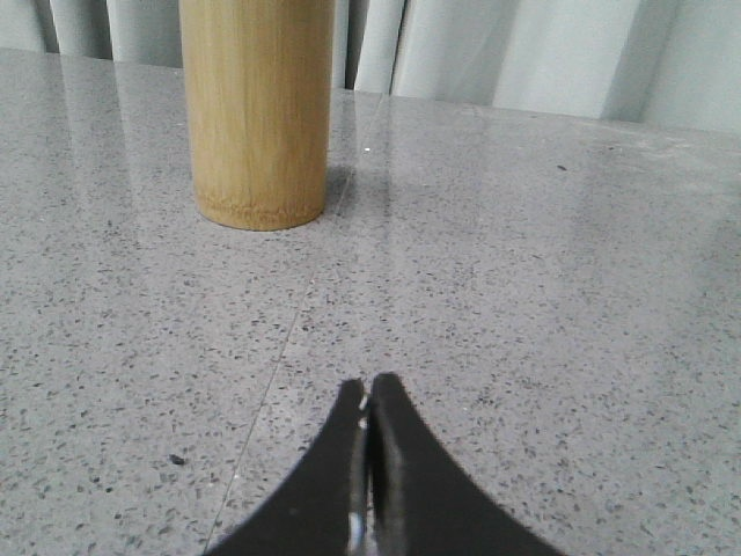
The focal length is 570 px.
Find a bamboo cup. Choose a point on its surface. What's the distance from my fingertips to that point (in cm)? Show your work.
Where the fingertips would meet: pixel (381, 421), depth ≈ 11.7 cm
Bamboo cup: pixel (256, 55), depth ≈ 27.9 cm
Forward = object depth − fingertip depth = 27.9 − 11.7 = 16.2 cm
Right of the fingertips ≈ -5.6 cm
Down from the fingertips ≈ -13.4 cm
Distance = √(forward² + right² + down²) = √(16.2² + (-5.6)² + (-13.4)²) = 21.8 cm
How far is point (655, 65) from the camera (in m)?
0.616
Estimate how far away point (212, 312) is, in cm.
25.3
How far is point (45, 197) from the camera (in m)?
0.337
